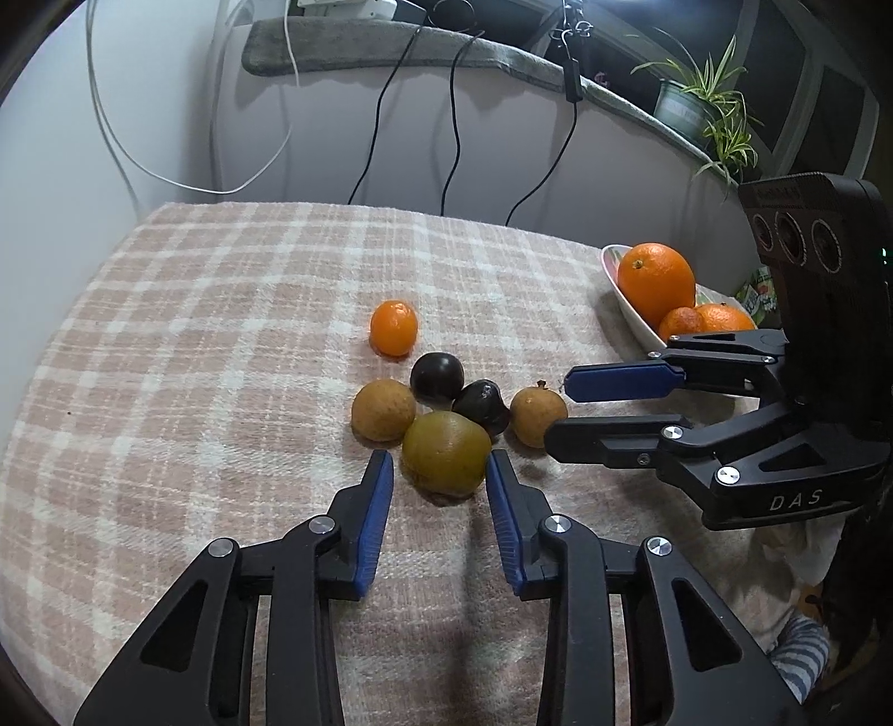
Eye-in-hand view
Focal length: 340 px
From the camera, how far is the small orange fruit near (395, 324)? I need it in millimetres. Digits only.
164

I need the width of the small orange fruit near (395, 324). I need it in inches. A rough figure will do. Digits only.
1

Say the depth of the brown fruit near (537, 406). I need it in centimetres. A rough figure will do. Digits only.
14

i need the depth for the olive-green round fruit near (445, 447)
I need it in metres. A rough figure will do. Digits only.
0.12

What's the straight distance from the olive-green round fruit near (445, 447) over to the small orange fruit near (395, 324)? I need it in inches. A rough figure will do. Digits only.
3

